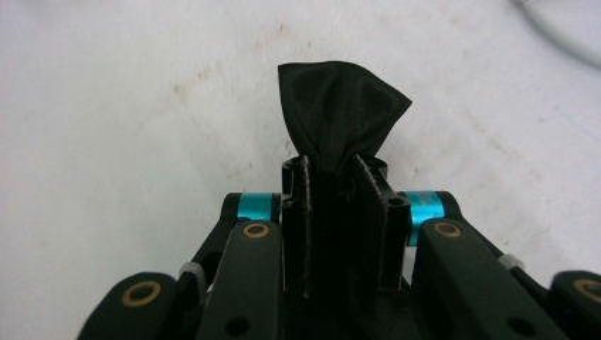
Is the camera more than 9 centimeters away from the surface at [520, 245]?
yep
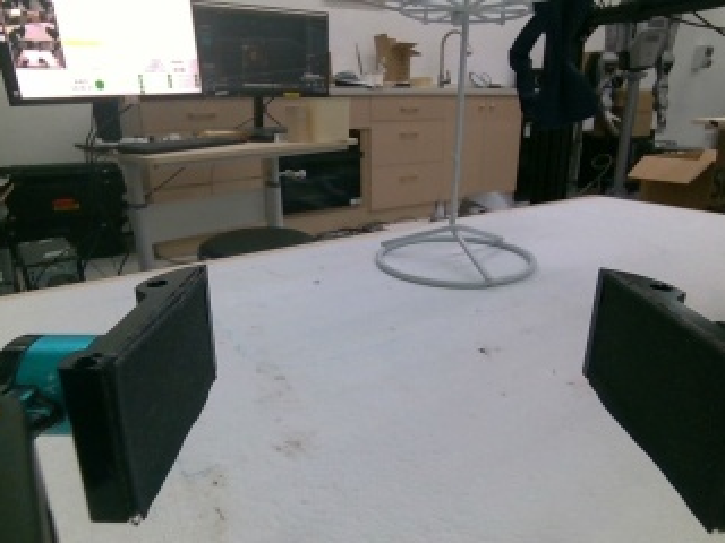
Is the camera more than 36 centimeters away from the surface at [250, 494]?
nope
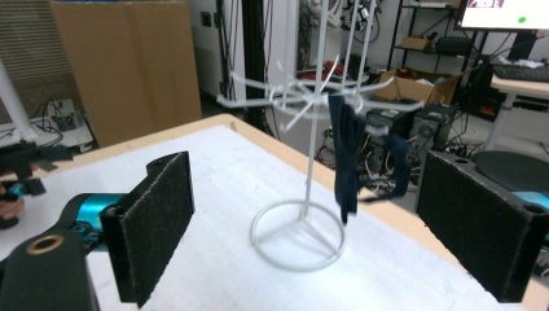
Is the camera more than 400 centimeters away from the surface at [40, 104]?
nope
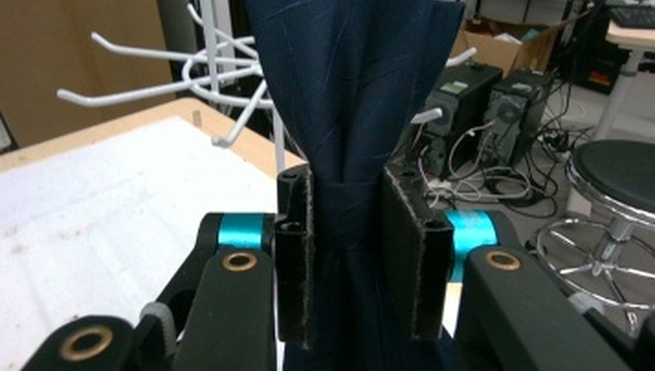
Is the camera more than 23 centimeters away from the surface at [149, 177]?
yep
